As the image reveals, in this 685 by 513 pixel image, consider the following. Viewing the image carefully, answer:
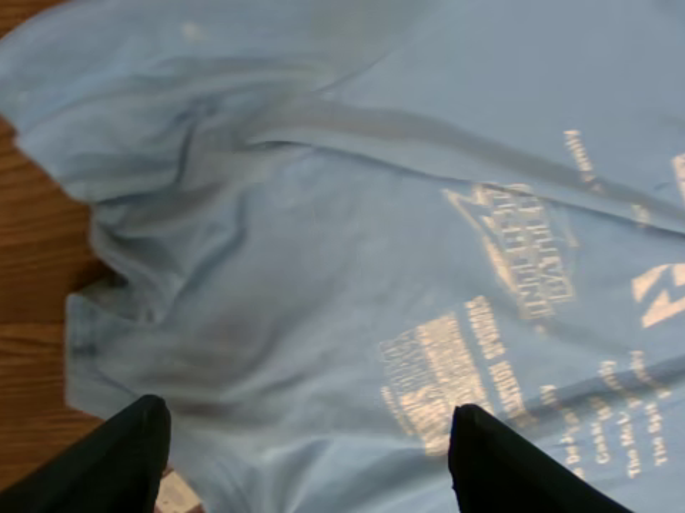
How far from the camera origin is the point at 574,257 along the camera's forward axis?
11.17 inches

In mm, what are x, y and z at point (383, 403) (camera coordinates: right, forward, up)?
(23, 272, -86)

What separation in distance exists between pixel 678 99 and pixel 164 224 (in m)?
0.30

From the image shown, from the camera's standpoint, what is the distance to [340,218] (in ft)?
0.82

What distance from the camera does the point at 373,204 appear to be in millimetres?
254

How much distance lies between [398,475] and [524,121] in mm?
218

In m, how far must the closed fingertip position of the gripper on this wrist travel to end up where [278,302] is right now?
0.16

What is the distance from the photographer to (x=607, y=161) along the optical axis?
0.913 ft

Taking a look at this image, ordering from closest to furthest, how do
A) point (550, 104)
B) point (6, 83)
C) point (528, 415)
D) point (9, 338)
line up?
point (6, 83)
point (9, 338)
point (550, 104)
point (528, 415)

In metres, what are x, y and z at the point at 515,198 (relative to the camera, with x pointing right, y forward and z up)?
(0.098, 0.270, 0.033)

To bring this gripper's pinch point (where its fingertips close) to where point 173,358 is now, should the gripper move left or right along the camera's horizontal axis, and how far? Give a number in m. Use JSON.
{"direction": "left", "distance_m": 0.083}

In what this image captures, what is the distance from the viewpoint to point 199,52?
0.22 m

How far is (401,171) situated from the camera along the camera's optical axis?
9.98 inches

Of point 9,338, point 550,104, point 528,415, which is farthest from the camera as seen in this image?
point 528,415

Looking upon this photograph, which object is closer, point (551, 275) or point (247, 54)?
point (247, 54)

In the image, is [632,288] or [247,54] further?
[632,288]

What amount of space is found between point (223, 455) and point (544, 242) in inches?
8.69

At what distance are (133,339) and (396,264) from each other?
14.6 centimetres

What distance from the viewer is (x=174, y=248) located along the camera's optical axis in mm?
232

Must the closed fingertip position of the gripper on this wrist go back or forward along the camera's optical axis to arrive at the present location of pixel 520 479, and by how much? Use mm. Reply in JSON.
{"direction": "back", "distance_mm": 26}

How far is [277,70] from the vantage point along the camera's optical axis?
0.748 ft

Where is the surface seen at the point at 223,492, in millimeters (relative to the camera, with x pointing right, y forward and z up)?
(-69, 261, -136)

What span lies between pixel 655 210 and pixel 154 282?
0.29 m

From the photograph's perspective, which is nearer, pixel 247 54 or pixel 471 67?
pixel 247 54

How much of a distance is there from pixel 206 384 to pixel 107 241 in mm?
91

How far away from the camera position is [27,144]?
0.21m

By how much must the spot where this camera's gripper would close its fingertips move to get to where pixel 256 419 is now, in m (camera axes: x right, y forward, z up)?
(-0.041, 0.160, -0.057)
